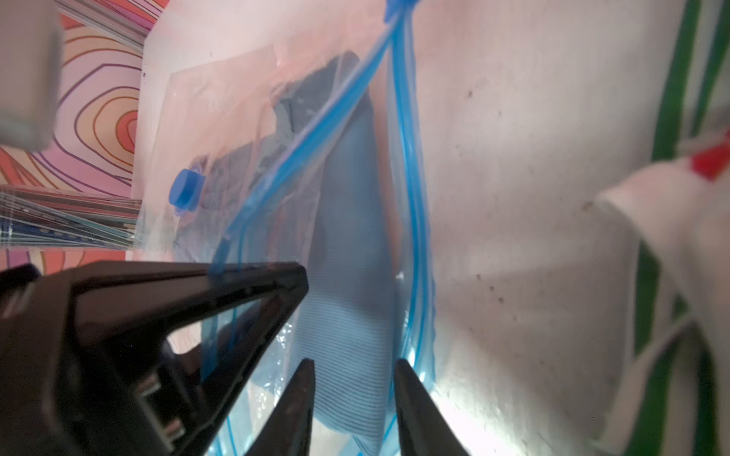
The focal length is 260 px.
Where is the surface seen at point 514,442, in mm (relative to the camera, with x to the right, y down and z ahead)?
(62, 76, 97)

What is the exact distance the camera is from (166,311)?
0.279 ft

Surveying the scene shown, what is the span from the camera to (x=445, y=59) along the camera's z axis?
0.123 m

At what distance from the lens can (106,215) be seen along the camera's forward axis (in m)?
0.400

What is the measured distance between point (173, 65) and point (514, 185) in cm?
50.5

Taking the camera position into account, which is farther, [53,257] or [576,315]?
[53,257]

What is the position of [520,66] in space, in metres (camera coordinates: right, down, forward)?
(0.068, -0.061, 0.103)

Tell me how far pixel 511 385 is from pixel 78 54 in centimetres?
78.6

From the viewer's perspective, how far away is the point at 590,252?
3.46 inches

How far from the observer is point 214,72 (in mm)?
296

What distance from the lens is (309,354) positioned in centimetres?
14.9

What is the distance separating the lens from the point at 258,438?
0.062 meters

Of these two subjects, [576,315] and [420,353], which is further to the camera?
[420,353]

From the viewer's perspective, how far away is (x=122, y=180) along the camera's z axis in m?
0.535

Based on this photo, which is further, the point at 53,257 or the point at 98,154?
the point at 98,154

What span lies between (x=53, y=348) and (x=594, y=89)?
175mm

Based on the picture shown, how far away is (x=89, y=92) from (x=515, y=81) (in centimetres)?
72.3
